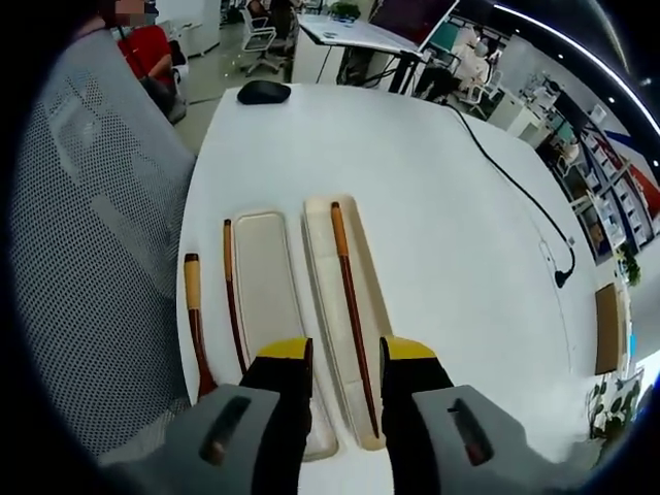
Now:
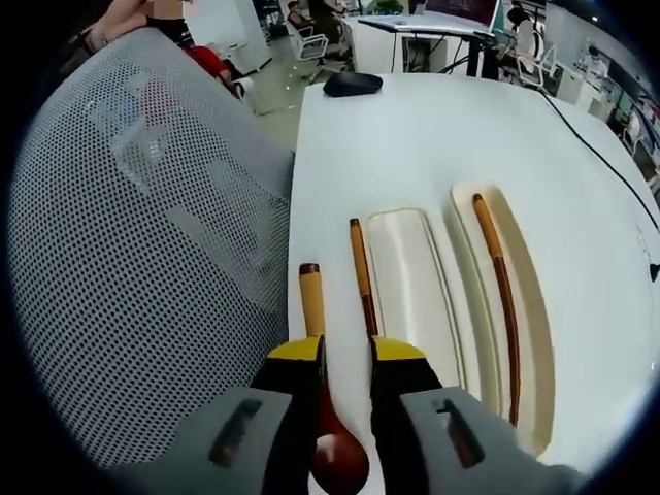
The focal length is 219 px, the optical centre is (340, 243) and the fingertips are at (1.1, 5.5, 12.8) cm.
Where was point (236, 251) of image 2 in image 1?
[142, 240]
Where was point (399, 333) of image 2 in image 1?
[254, 318]
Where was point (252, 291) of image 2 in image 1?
[152, 276]
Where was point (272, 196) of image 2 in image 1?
[178, 190]
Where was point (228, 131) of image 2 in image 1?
[147, 130]
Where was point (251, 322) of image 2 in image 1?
[152, 304]
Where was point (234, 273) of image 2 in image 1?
[142, 260]
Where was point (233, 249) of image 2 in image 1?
[140, 238]
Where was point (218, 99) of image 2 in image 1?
[141, 101]
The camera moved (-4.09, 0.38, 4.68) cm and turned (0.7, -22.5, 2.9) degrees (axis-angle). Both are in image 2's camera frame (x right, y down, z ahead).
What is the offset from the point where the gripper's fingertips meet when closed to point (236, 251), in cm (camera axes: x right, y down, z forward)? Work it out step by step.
In image 1: (142, 240)
Lens distortion: too large to triangulate
Depth by eye ≈ 15.4 cm
Right of the camera ≈ -7.9 cm
Down from the camera ≈ 0.6 cm
Offset = (right, down, depth) - fingertips = (-7.9, 0.6, 15.4) - (1.1, 5.5, 12.8) = (-9.0, -4.9, 2.6) cm
Is that point where the fingertips would close? no
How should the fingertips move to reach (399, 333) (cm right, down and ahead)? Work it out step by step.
In image 1: (254, 318)
Lens distortion: too large to triangulate
Depth by eye ≈ 13.5 cm
Right of the camera ≈ 4.0 cm
Down from the camera ≈ 6.1 cm
Offset = (right, down, depth) - fingertips = (4.0, 6.1, 13.5) - (1.1, 5.5, 12.8) = (2.9, 0.6, 0.7) cm
Is that point where the fingertips would close? maybe
